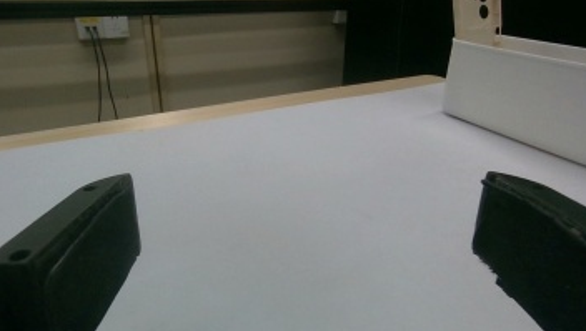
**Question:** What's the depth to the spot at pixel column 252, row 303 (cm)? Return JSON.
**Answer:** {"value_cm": 20.2}

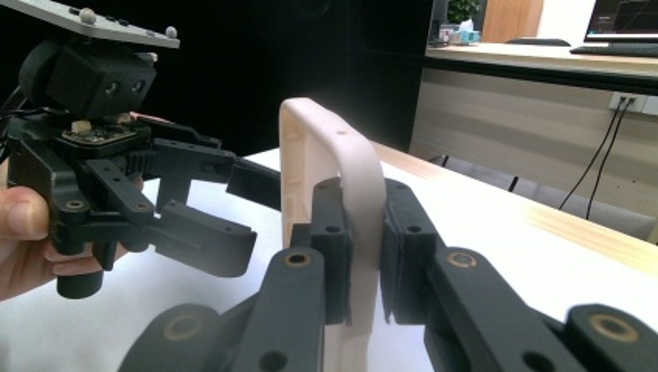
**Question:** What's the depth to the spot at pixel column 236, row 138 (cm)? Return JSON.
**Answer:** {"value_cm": 144.7}

